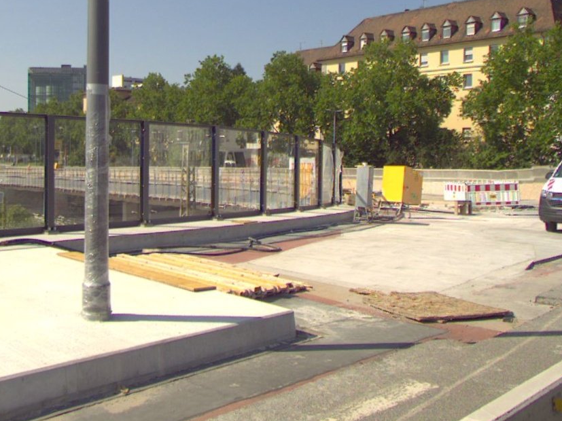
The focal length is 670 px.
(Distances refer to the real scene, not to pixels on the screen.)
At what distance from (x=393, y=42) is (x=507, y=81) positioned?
14510 millimetres

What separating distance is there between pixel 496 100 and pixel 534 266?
6842 centimetres

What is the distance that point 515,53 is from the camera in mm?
67688

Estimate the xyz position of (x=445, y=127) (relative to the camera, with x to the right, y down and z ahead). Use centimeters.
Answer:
(1743, -883, 7789)

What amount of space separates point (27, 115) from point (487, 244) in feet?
29.9

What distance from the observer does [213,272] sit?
27.6 feet

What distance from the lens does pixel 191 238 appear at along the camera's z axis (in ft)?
38.4

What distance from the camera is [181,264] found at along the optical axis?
894cm

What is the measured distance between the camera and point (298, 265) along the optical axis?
1017cm

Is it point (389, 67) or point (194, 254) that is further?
point (389, 67)

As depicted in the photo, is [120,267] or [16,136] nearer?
[120,267]

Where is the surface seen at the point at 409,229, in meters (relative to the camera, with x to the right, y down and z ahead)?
(2.84, 0.39, 16.40)

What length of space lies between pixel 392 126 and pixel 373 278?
70.2m

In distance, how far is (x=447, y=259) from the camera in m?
11.6

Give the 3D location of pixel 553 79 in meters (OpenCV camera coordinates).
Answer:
(24.59, -11.77, 67.70)

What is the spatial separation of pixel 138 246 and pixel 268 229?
3721mm

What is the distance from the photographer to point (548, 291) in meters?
8.61

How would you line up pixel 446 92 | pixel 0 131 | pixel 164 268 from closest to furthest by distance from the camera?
1. pixel 164 268
2. pixel 0 131
3. pixel 446 92

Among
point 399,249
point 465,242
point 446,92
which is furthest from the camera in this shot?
point 446,92

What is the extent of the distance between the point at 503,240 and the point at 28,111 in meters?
9.91

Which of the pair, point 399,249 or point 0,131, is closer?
point 0,131

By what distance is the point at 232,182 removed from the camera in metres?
41.6

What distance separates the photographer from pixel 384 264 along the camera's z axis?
422 inches
